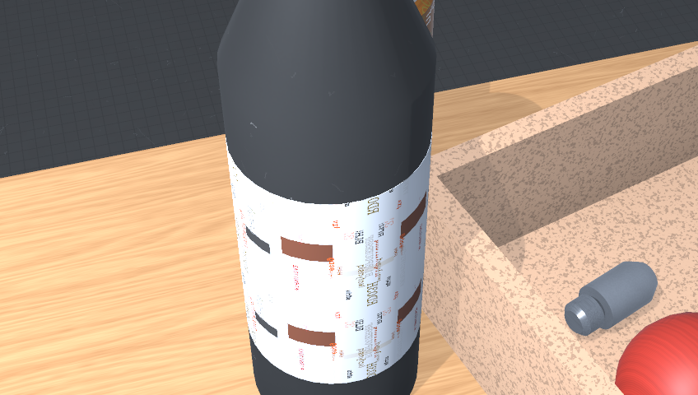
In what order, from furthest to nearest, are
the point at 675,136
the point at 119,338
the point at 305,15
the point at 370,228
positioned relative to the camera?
the point at 675,136 > the point at 119,338 > the point at 370,228 > the point at 305,15

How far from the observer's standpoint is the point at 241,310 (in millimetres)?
564

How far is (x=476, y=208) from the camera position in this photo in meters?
0.553

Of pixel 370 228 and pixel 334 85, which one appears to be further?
pixel 370 228

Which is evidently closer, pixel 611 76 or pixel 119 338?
pixel 119 338

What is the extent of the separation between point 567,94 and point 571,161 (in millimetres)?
108

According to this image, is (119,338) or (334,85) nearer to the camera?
(334,85)

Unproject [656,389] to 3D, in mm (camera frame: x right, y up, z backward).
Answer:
(121, -76, -462)

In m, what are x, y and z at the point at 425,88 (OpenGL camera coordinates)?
(0.026, 0.037, -0.394)

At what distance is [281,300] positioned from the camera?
1.491ft

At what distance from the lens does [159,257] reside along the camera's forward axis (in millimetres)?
587

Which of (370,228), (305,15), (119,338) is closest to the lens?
(305,15)

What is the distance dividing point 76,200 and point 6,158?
55.22 inches

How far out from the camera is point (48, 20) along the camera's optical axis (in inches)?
86.48

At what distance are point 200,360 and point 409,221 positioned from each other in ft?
0.517

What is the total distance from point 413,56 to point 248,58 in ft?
0.179

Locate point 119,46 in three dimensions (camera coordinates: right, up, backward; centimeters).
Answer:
(-41.9, 27.6, -214.3)

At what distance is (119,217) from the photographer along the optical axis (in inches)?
23.83

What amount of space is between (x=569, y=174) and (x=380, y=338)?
0.155 metres

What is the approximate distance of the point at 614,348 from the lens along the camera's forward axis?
54.3cm

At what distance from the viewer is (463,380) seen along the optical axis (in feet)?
1.756

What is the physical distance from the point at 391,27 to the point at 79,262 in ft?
0.886

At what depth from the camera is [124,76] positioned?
2085 mm
